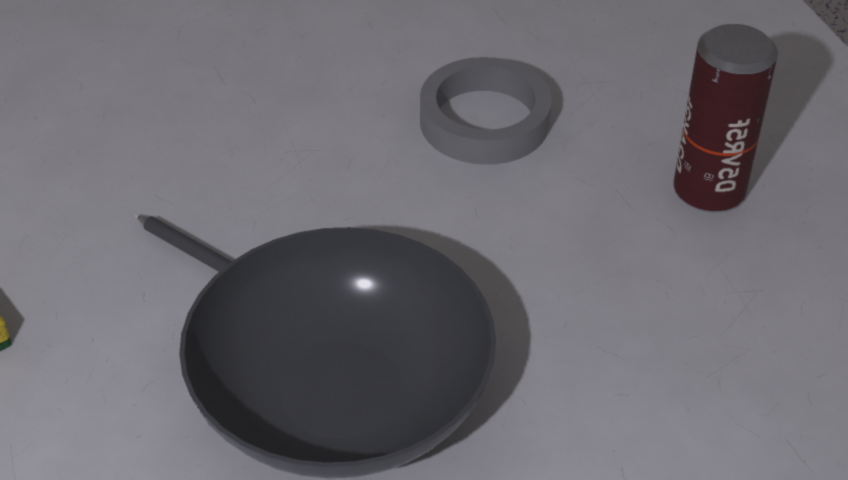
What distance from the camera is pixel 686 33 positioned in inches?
45.25

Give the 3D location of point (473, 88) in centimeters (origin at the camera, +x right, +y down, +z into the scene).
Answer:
(3.9, -12.0, 109.2)

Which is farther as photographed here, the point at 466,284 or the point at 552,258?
the point at 552,258

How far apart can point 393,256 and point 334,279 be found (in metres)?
0.04

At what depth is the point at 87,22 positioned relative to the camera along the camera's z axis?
1.16 meters

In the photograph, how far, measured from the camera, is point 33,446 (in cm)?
84.7

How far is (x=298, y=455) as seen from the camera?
83.0 cm

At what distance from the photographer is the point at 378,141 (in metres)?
1.05

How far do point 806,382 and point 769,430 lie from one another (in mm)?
49

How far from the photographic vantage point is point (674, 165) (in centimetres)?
103.2

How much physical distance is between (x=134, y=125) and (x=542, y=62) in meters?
0.33

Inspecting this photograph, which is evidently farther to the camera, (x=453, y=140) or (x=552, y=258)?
(x=453, y=140)

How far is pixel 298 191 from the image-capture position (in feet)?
3.32

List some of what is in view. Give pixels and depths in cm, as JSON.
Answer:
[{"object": "bowl", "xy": [338, 351], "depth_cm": 89.6}]

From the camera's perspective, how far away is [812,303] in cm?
93.3

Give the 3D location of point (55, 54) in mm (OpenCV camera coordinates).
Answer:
(-302, -152, 1127)

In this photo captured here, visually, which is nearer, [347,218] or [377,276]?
[377,276]

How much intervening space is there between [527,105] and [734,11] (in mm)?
224
